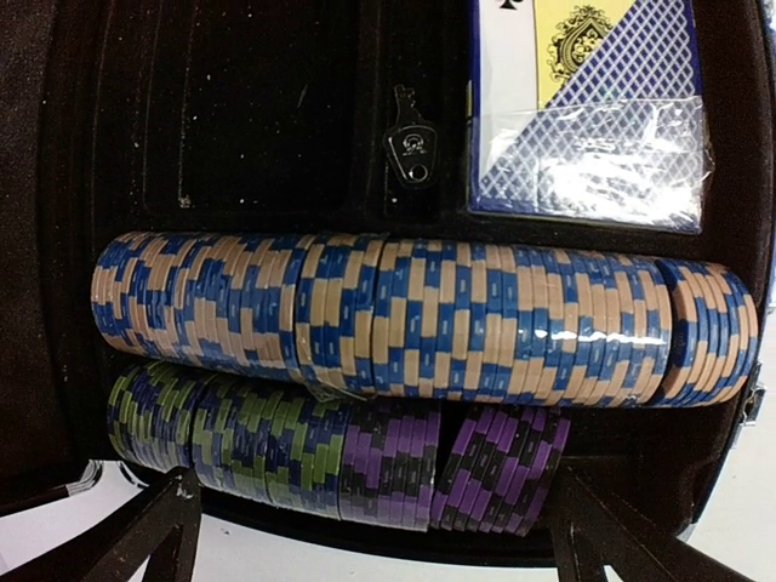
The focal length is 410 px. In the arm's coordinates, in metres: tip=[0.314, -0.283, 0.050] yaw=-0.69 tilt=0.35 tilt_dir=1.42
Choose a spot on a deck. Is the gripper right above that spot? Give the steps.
Deck: pixel (589, 115)
Spot straight below the gripper: (375, 495)
Offset right in the picture ~ 0.051 m
Offset up in the picture ~ 0.094 m
Picture right, in the arm's axes = (cos(yaw), sin(yaw)) = (cos(-0.69), sin(-0.69)) = (0.771, -0.637)
Picture up, in the arm's axes = (-sin(yaw), cos(yaw)) = (0.637, 0.771)
Move = offset right * picture right + offset up * picture up = 0.051 * (0.771, -0.637) + 0.094 * (0.637, 0.771) = (0.099, 0.040) m
Target = tip + move = (0.314, -0.283) + (0.099, 0.040) = (0.413, -0.243) m
Distance to move = sqrt(0.099**2 + 0.040**2) = 0.107 m
Lined up (within 0.02 m)? 0.107 >= 0.02, so no
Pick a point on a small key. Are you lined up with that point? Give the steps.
Small key: pixel (410, 147)
Spot straight below the gripper: (375, 495)
Offset right in the picture ~ 0.003 m
Offset up in the picture ~ 0.088 m
Picture right, in the arm's axes = (cos(yaw), sin(yaw)) = (cos(-0.69), sin(-0.69)) = (0.771, -0.637)
Picture up, in the arm's axes = (-sin(yaw), cos(yaw)) = (0.637, 0.771)
Move = offset right * picture right + offset up * picture up = 0.003 * (0.771, -0.637) + 0.088 * (0.637, 0.771) = (0.058, 0.066) m
Target = tip + move = (0.314, -0.283) + (0.058, 0.066) = (0.372, -0.217) m
Distance to move = sqrt(0.058**2 + 0.066**2) = 0.088 m
Lined up (within 0.02 m)? 0.088 >= 0.02, so no
